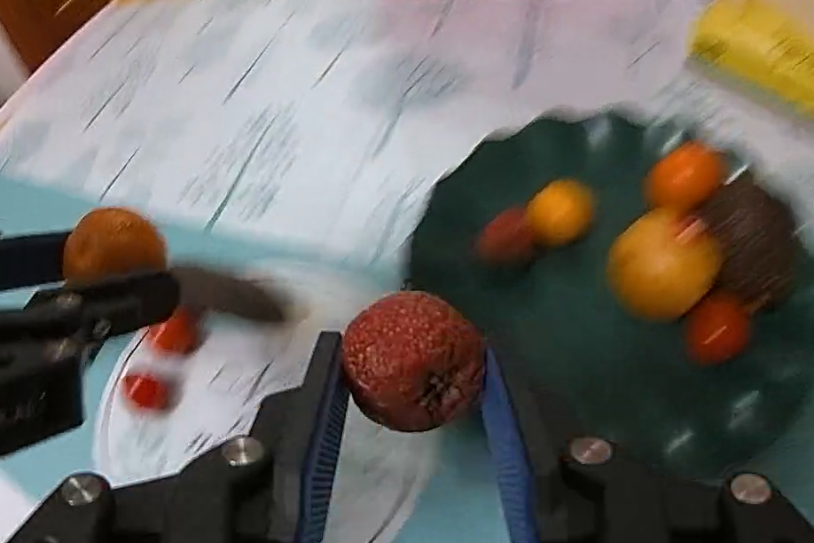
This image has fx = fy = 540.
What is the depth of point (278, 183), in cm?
37.8
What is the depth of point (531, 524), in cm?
6.7
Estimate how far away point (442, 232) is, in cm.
30.6
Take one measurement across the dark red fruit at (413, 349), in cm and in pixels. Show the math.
Actual size ~ 3.2 cm
Edges: (413, 292), (413, 431)
Size in pixels = 431 - 292 = 139 px
